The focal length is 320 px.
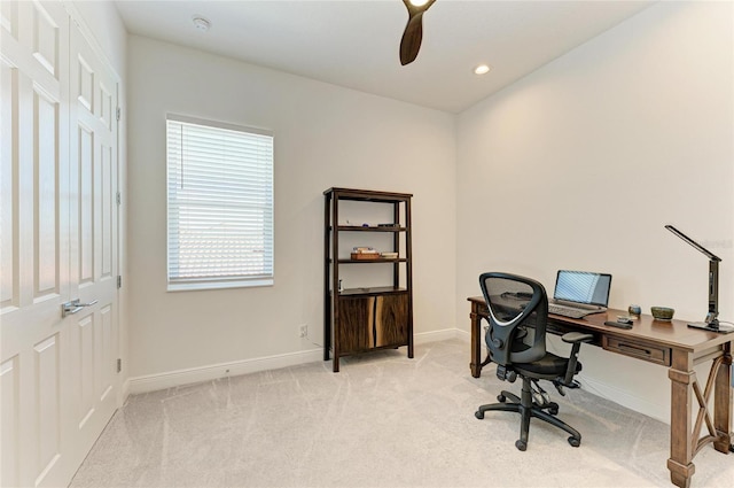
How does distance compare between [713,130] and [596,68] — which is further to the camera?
[596,68]

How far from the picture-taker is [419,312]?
4.05 meters

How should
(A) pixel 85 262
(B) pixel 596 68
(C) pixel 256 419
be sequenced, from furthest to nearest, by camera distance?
1. (B) pixel 596 68
2. (C) pixel 256 419
3. (A) pixel 85 262

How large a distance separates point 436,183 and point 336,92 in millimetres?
1668

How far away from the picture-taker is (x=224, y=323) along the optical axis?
120 inches

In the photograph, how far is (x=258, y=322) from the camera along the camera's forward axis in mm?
3186

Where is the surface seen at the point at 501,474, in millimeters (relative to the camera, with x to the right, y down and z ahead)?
(750, 1283, 1762)

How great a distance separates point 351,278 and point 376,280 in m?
0.34

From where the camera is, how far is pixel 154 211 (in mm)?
2783

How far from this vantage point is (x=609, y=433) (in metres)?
2.15

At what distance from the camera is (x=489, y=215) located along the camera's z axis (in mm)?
3809

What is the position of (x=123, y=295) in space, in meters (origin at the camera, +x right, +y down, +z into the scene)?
(-1.97, 0.42, 2.56)

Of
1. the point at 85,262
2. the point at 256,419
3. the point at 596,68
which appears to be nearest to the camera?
the point at 85,262

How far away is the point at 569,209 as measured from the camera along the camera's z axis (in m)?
2.96

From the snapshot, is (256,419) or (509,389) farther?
(509,389)

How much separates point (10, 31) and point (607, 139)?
372 centimetres

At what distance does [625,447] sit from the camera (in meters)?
2.00

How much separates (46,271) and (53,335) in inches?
12.7

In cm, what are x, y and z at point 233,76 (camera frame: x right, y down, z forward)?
(-130, -162, 307)

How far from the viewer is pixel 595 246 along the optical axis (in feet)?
9.02

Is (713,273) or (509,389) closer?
(713,273)

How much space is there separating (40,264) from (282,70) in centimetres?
269

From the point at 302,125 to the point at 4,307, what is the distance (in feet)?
8.99
